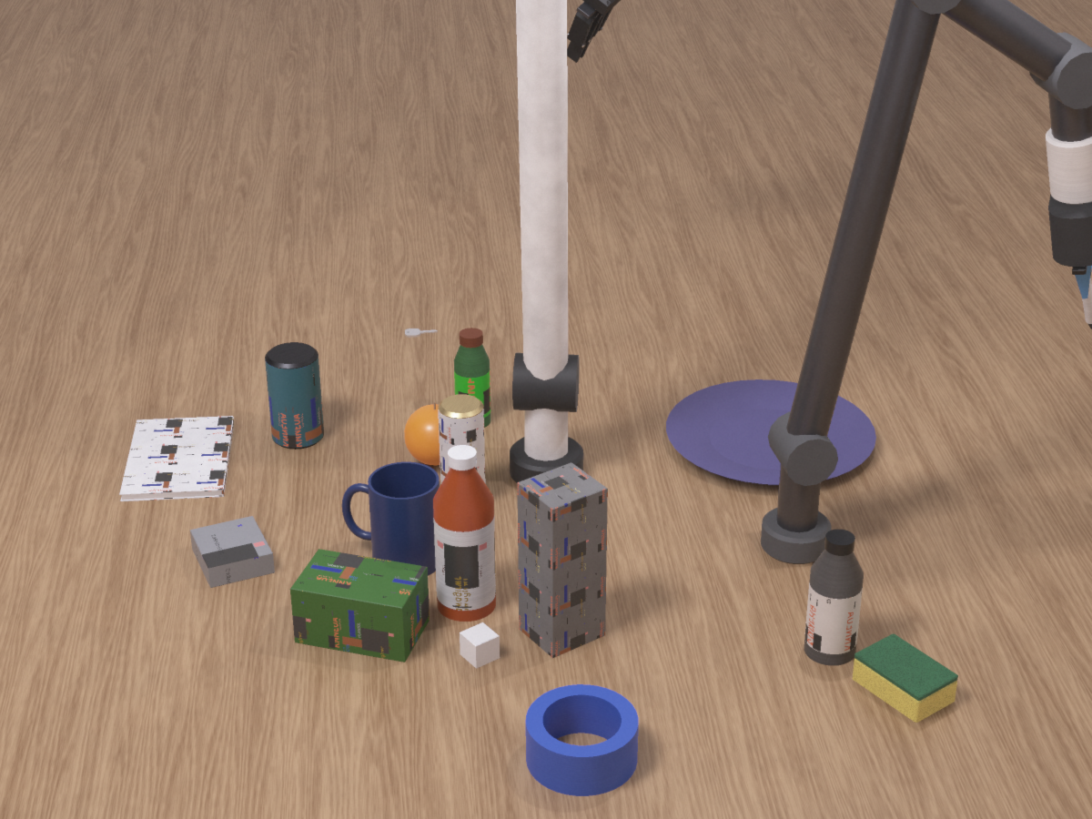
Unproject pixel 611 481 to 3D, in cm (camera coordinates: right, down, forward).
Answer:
(8.1, 8.8, 219.8)

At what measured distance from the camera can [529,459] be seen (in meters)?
2.178

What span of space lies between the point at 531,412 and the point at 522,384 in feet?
0.152

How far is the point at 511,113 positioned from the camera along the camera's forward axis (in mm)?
3319

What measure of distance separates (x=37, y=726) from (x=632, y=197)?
149.7cm

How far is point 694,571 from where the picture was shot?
203.2 centimetres

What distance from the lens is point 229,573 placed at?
2006mm

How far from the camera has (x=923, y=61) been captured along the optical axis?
5.859 feet

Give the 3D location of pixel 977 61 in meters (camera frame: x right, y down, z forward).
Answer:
(0.857, -0.690, 3.567)

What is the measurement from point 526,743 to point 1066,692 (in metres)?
0.564

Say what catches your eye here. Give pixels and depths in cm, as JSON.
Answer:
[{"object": "box", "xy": [360, 605], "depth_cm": 186.6}]

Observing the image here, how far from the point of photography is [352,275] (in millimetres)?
2713

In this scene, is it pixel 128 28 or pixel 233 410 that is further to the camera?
pixel 128 28

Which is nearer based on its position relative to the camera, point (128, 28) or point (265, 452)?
point (265, 452)

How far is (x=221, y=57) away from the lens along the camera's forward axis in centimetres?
359.9

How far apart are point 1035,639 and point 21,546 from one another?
1.143 meters

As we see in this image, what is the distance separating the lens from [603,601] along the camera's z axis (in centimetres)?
190.2

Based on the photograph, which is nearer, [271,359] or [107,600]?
[107,600]
